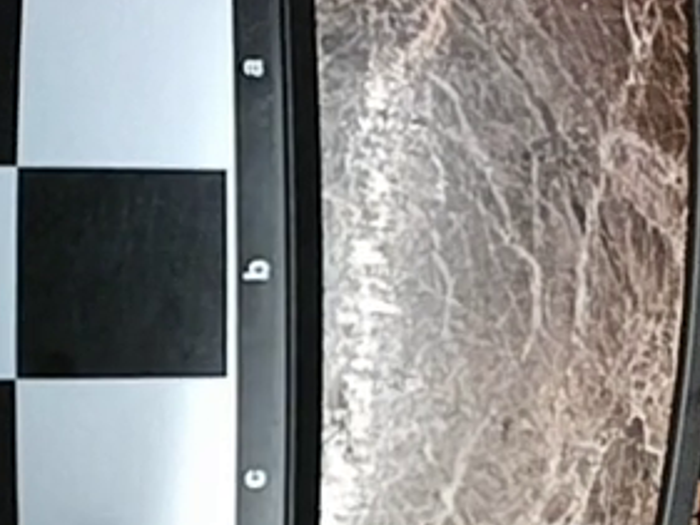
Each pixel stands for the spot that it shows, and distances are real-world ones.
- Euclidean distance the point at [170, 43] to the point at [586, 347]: 9.8 centimetres
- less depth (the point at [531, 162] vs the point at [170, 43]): the point at [170, 43]
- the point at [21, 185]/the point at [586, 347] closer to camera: the point at [21, 185]
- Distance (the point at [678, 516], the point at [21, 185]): 14.9 centimetres
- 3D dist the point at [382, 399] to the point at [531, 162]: 5.4 centimetres
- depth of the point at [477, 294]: 15.9 centimetres
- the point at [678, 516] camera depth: 17.4 centimetres
